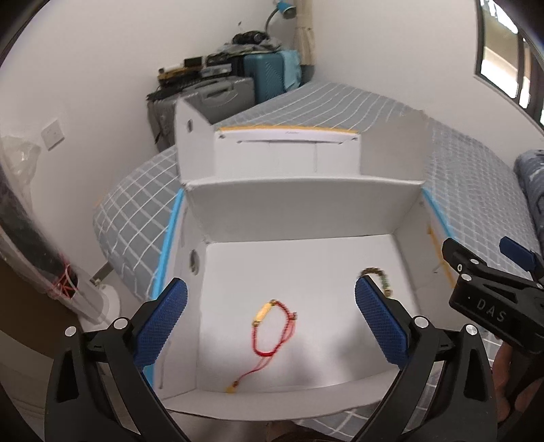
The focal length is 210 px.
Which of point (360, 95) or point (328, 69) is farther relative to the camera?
point (328, 69)

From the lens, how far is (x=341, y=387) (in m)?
0.181

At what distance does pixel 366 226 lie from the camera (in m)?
0.313

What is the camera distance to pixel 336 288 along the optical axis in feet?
0.906

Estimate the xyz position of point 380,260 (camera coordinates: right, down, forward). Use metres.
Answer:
(0.177, 0.060, 0.302)

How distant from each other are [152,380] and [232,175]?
0.412 m

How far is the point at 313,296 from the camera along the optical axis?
27.0 centimetres

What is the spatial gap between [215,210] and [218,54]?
0.951 metres

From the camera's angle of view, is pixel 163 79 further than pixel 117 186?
Yes

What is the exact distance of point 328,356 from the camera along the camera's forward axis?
217 millimetres

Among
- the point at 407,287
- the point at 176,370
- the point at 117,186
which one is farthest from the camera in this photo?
the point at 117,186

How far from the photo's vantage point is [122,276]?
0.322 meters

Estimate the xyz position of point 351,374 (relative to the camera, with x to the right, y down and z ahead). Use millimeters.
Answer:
(101, 190, 199)

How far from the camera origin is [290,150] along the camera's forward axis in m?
0.448

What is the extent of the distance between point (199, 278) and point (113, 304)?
2.787 ft

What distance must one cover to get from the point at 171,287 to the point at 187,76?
0.925 metres

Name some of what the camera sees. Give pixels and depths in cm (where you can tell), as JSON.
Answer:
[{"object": "open white cardboard box", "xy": [299, 201], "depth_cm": 26.4}, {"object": "red cord bracelet", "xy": [272, 332]}]

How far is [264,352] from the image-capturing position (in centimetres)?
22.2
